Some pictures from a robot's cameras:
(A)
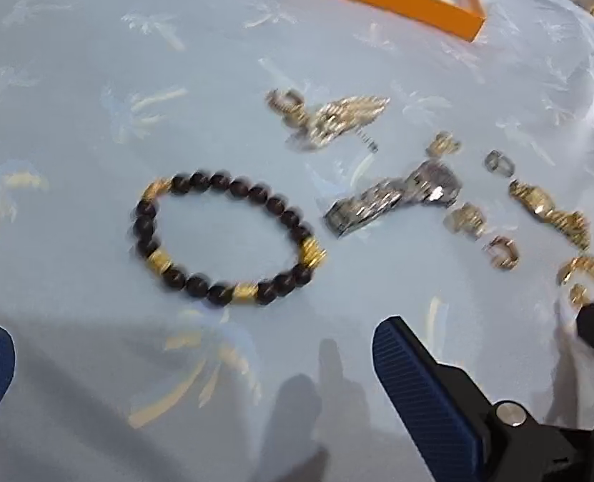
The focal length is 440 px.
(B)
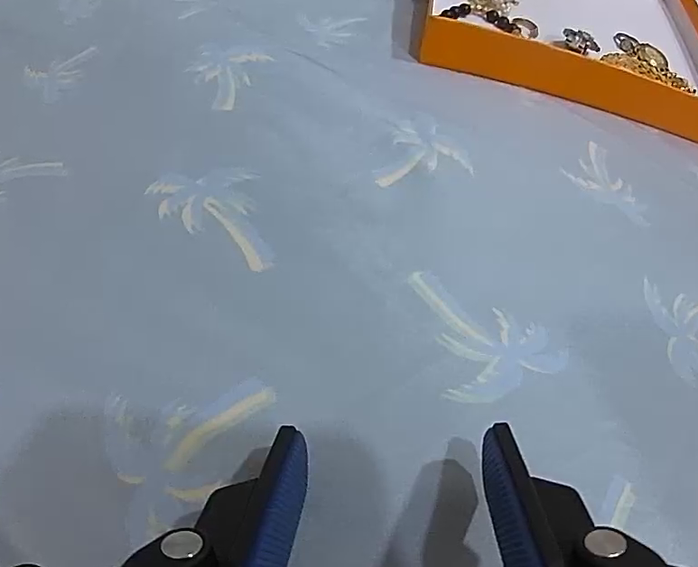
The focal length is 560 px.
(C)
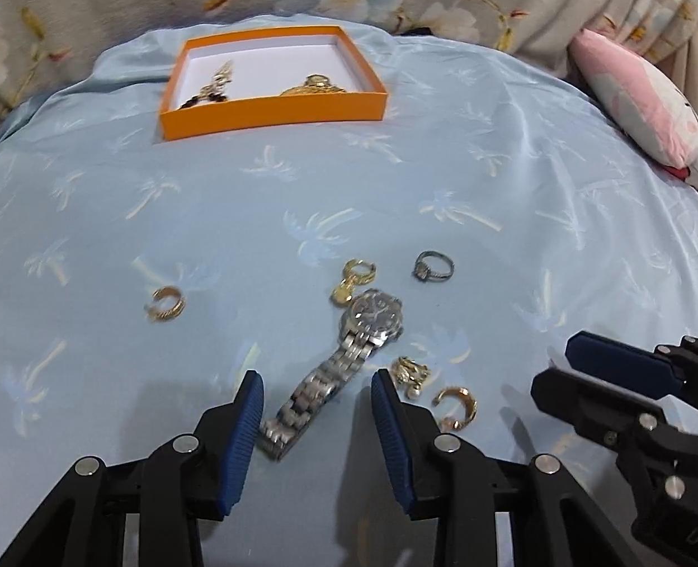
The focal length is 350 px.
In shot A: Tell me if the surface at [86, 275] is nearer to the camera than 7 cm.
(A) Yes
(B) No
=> B
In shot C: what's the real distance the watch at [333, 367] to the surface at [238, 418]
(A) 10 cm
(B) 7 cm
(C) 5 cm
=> C
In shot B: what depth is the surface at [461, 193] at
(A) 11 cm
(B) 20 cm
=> B
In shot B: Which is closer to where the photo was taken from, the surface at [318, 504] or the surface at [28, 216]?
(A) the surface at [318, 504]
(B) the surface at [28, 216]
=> A
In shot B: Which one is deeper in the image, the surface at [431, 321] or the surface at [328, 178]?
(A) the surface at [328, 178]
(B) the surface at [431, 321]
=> A
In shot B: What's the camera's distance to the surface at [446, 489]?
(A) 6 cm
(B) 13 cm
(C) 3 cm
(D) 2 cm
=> B
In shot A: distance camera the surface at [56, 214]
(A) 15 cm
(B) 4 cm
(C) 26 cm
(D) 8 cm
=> A
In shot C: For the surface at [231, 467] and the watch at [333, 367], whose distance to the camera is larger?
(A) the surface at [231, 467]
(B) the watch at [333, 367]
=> B
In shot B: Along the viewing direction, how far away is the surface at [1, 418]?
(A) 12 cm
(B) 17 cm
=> A
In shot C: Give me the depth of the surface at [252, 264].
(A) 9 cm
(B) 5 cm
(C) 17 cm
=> C
